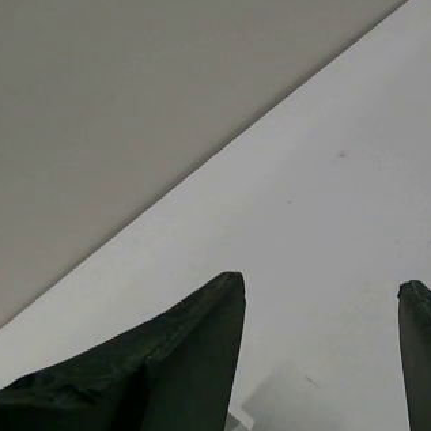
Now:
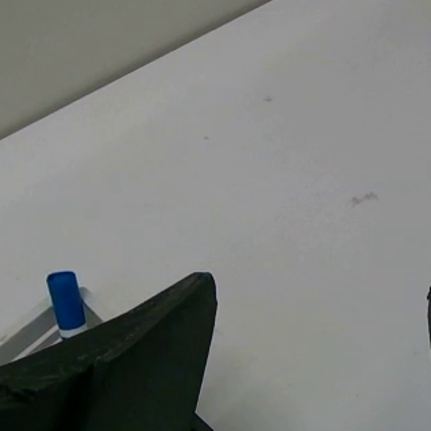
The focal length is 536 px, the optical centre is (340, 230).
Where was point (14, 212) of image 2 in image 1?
[135, 296]
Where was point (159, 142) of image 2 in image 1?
[249, 213]
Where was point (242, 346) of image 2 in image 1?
[342, 398]
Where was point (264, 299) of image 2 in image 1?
[358, 351]
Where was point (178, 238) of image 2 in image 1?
[274, 301]
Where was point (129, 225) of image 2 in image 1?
hidden
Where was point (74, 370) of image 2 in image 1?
on the gripper
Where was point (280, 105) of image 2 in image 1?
[353, 159]
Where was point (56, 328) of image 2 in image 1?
hidden
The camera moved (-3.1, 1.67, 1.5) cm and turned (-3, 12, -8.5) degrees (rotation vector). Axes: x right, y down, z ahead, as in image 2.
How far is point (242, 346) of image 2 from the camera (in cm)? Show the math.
Same point in image 1: (342, 398)
Lens distortion: small
Corrected for the turn = (342, 398) rotated by (3, -12, 8.5) degrees = (206, 362)
Shift in x = 206 - 242 = -36 px
Pixels from centre = 206 - 340 = -134 px
Depth = (focal length * move right - pixels from centre * move ahead) / shift = (536 * (-3.1) - (-134) * 1.5) / (-36) = (-1661.6 - (-201)) / (-36) = -1460.6 / (-36) = 40.6 cm
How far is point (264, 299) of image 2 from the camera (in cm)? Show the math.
Same point in image 1: (358, 351)
Lens distortion: small
Corrected for the turn = (358, 351) rotated by (3, -12, 8.5) degrees = (229, 317)
Shift in x = 229 - 264 = -35 px
Pixels from centre = 229 - 340 = -111 px
Depth = (focal length * move right - pixels from centre * move ahead) / shift = (536 * (-3.1) - (-111) * 1.5) / (-35) = (-1661.6 - (-166.5)) / (-35) = -1495.1 / (-35) = 42.7 cm
